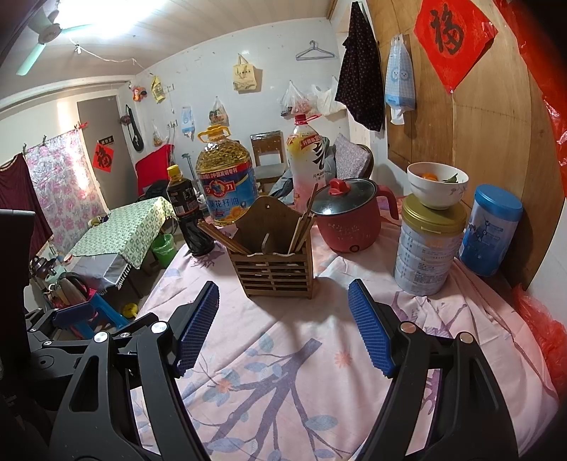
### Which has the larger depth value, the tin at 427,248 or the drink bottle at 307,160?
drink bottle

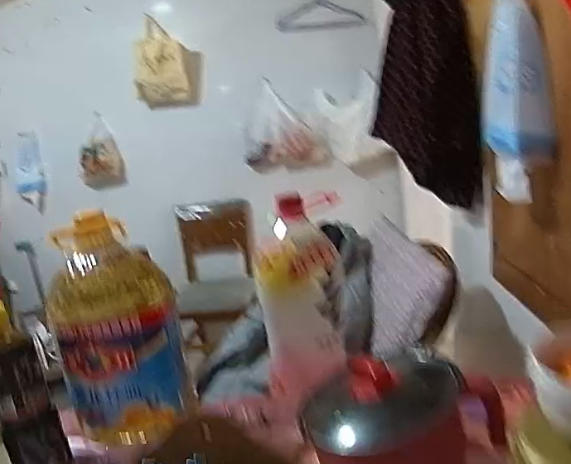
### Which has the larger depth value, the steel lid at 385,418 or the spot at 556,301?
spot at 556,301

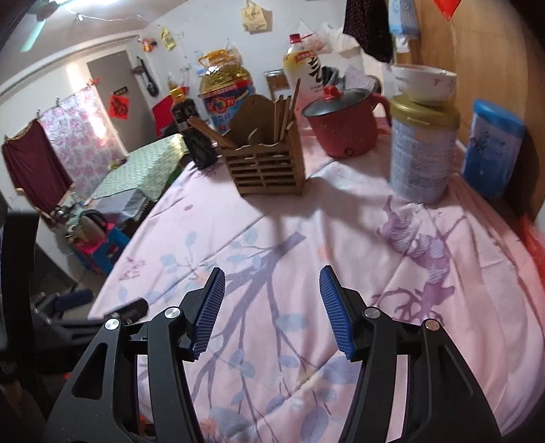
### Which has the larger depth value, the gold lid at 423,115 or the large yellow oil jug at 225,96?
large yellow oil jug

